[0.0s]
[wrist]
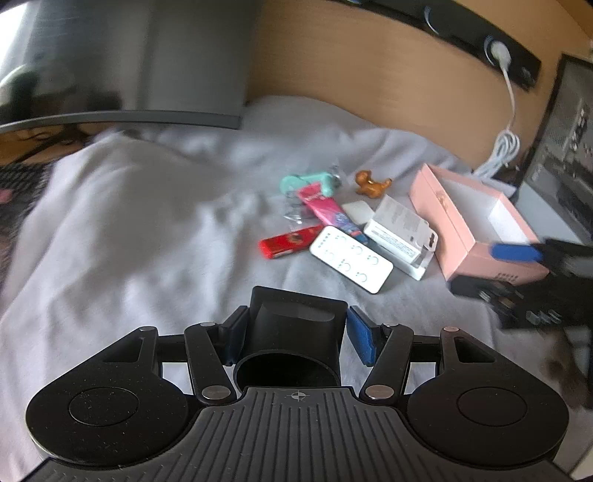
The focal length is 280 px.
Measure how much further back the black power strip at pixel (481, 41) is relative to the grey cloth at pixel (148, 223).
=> about 0.048 m
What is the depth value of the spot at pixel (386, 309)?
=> about 0.257 m
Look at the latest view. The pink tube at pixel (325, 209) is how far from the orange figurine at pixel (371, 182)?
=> about 0.129 m
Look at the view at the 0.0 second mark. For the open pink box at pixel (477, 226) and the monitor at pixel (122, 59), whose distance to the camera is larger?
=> the open pink box
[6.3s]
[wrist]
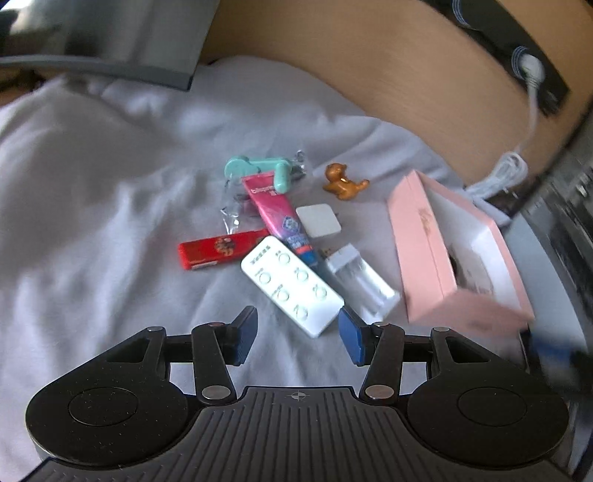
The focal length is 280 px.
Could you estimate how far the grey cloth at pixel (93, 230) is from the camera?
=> about 0.179 m
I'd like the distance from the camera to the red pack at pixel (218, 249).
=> about 0.214 m
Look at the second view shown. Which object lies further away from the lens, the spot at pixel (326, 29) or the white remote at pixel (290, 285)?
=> the spot at pixel (326, 29)
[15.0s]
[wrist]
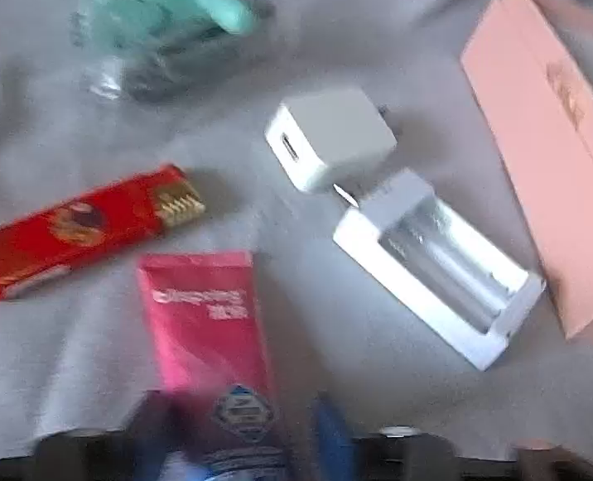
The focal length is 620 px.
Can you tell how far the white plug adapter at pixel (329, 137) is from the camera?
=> about 0.237 m
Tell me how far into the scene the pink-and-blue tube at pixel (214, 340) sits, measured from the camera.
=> about 0.152 m
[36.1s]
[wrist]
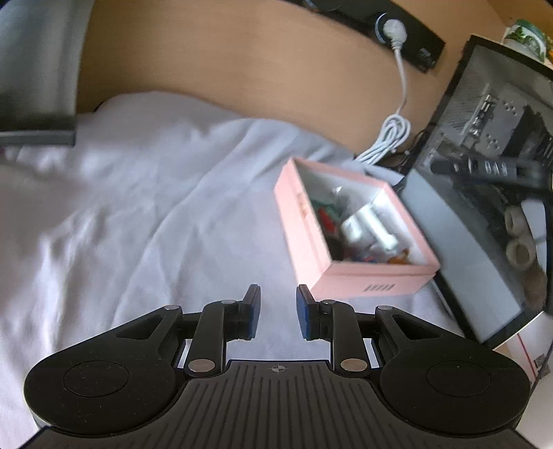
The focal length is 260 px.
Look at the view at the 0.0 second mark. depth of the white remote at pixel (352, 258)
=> about 0.281 m
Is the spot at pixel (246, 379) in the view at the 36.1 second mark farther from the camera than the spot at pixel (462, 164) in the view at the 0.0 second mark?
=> no
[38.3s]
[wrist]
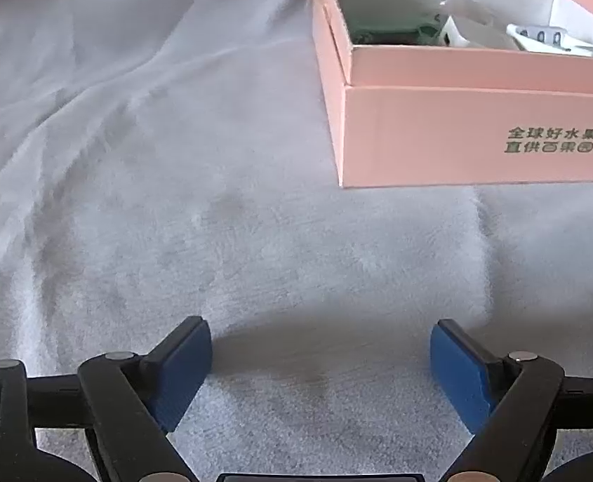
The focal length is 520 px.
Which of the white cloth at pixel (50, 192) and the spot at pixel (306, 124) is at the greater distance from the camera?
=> the spot at pixel (306, 124)
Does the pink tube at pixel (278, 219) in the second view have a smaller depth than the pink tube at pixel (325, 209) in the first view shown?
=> yes
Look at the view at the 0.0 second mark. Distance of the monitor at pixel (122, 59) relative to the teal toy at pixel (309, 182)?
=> about 0.318 m
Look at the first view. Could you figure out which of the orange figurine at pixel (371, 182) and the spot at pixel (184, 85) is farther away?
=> the orange figurine at pixel (371, 182)
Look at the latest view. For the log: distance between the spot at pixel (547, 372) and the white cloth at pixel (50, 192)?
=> about 0.225 m
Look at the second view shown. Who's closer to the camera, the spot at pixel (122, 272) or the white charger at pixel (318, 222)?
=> the spot at pixel (122, 272)
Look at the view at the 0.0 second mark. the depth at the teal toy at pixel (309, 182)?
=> about 0.347 m
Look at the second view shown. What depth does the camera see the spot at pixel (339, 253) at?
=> about 0.261 m
